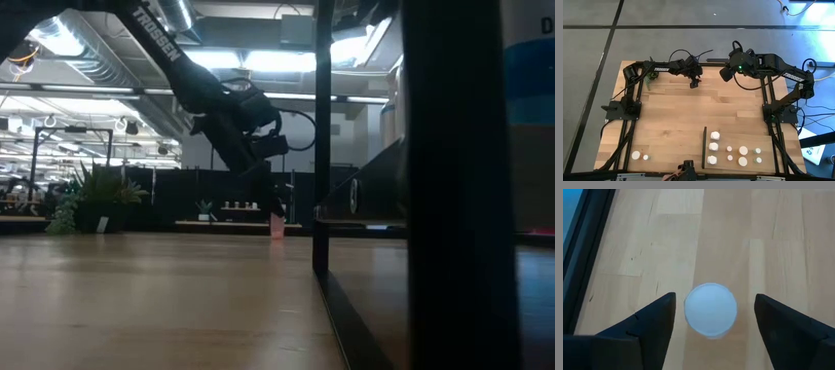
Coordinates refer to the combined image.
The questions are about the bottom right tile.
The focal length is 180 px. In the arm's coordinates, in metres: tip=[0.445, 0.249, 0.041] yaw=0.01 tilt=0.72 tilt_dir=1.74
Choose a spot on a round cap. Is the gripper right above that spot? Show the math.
Round cap: at (710, 309)
Going straight down, the gripper lands at: (716, 302)
Offset right in the picture ≈ -0.002 m
Offset up in the picture ≈ -0.008 m
Picture right, in the arm's axes = (cos(yaw), sin(yaw)) = (cos(0.01), sin(0.01)) = (1.000, 0.010)
Picture up, in the arm's axes = (-sin(yaw), cos(yaw)) = (-0.010, 1.000)
Move = offset right × picture right + offset up × picture up = -0.002 × (1.000, 0.010) + (-0.008) × (-0.010, 1.000) = (-0.002, -0.008) m
Target = tip + move = (0.445, 0.249) + (-0.002, -0.008) = (0.443, 0.241) m
Length of the move = √((-0.002)² + (-0.008)²) = 0.008 m
Lined up (within 0.02 m)? 0.008 < 0.02, so yes
